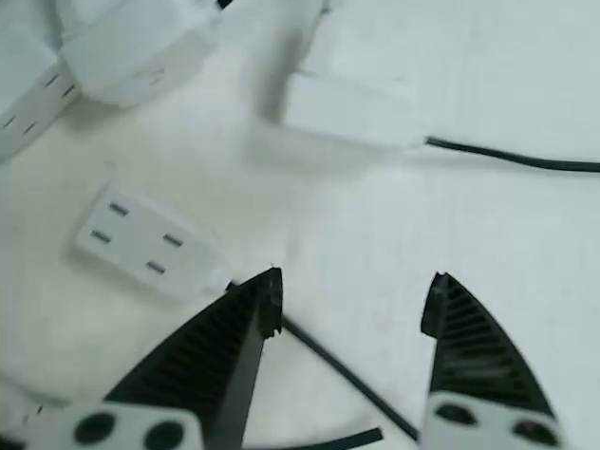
| the slotted outlet socket seen at (147, 245) z distance from camera | 17.6 cm |
| the spot at (180, 316) camera distance | 17.8 cm |
| spatial distance the spot at (180, 316) to the slotted outlet socket seen at (147, 245) | 3.2 cm |
| the spot at (53, 384) depth (from camera) | 17.3 cm |
| the spot at (567, 48) depth (from camera) | 19.3 cm |
| the spot at (412, 372) camera distance | 18.6 cm |
| camera-to-spot at (277, 396) distance | 18.1 cm |
